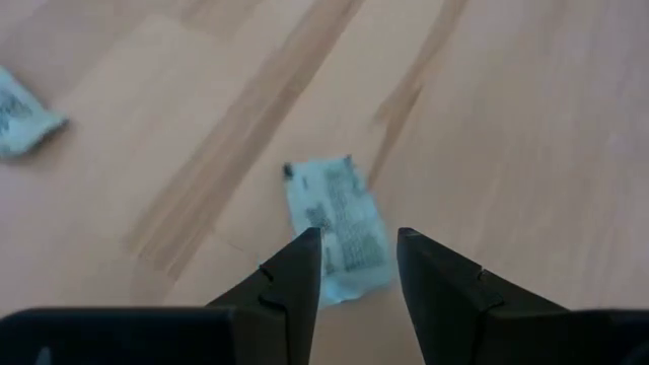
The distance from the camera to the Stevia packet is 12 cm.
